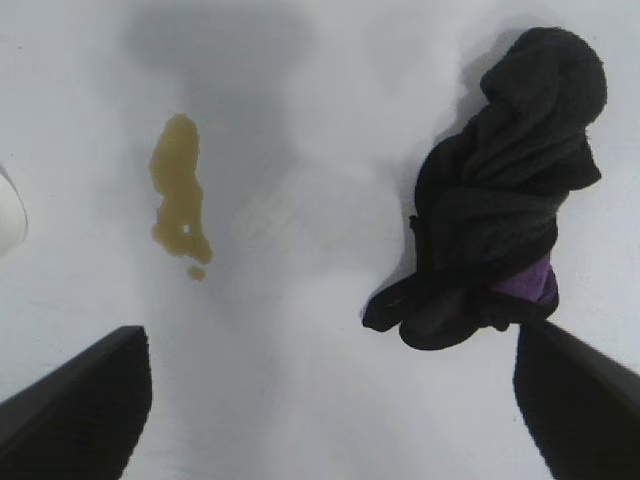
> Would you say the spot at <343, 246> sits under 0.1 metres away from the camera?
no
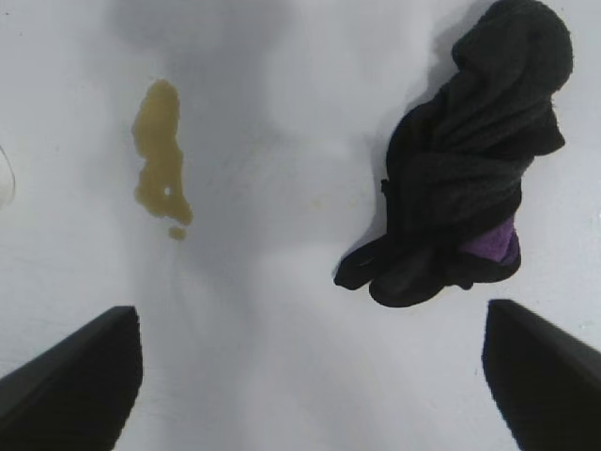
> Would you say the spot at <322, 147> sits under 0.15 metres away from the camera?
no
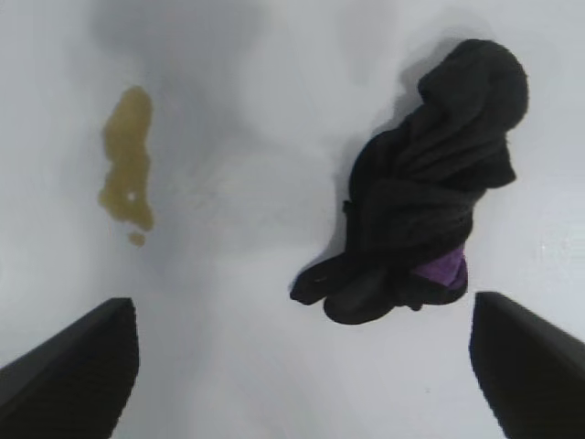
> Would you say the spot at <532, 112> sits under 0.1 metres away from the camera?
no
